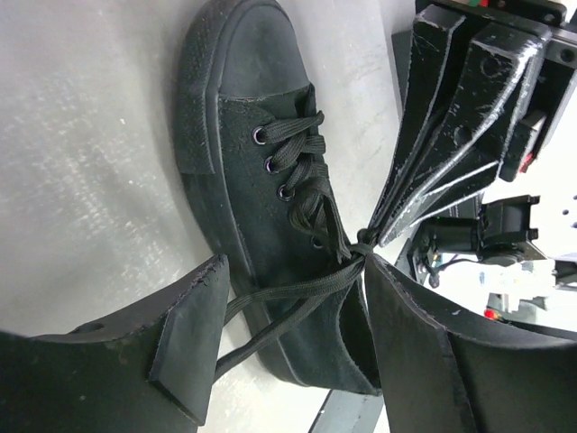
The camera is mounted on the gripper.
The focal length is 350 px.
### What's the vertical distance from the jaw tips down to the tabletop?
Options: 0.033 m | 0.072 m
0.072 m

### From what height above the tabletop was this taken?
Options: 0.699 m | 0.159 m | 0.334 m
0.159 m

